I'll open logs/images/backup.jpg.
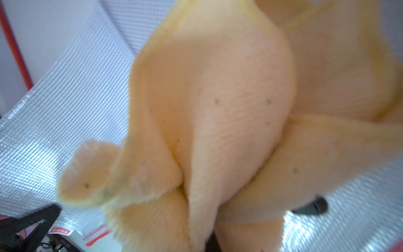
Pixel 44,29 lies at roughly 16.2 centimetres from the camera.
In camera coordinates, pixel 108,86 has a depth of 13.9 centimetres.
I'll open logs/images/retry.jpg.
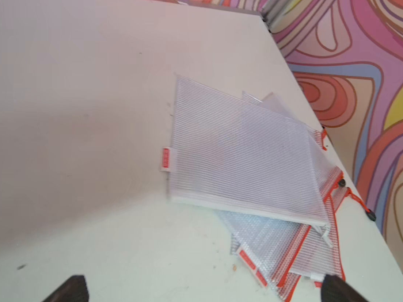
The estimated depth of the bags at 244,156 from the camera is 34.9 centimetres.
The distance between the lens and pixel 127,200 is 25.0 centimetres.
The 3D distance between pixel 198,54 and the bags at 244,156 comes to 17.2 centimetres.
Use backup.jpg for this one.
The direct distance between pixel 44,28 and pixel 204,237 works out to 25.5 centimetres.
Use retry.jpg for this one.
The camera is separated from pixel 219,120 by 35.4 centimetres.
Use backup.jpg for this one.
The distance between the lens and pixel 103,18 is 12.2 centimetres.
